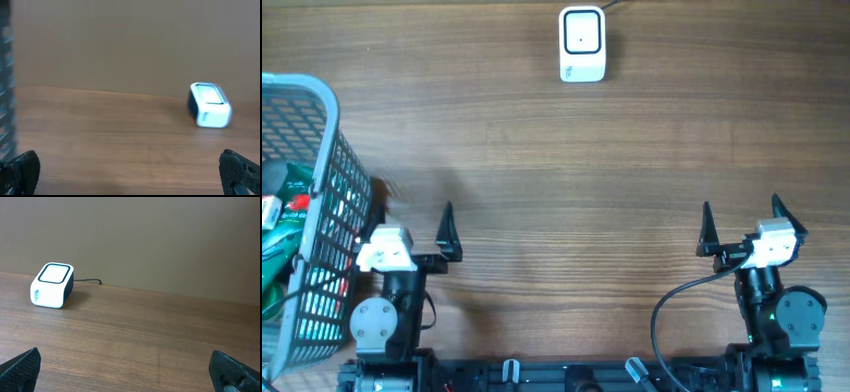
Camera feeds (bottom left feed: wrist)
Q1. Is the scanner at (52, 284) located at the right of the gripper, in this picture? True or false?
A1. false

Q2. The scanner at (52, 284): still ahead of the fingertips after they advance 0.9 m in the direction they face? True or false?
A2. false

